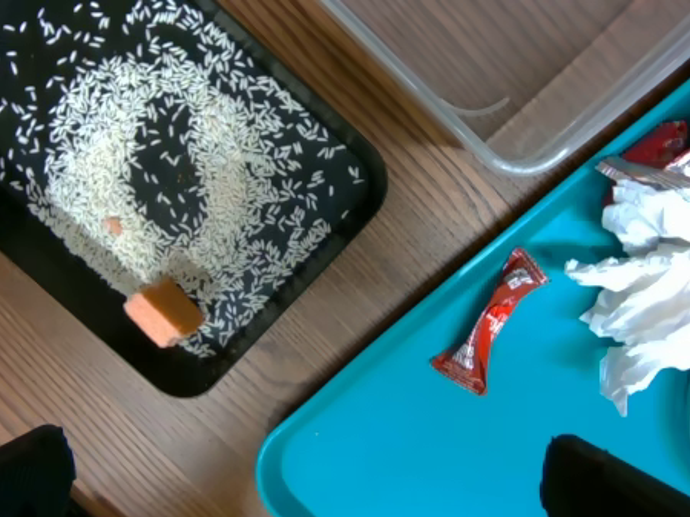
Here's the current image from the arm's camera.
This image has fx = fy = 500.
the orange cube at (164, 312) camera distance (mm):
290
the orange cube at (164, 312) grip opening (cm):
3.7
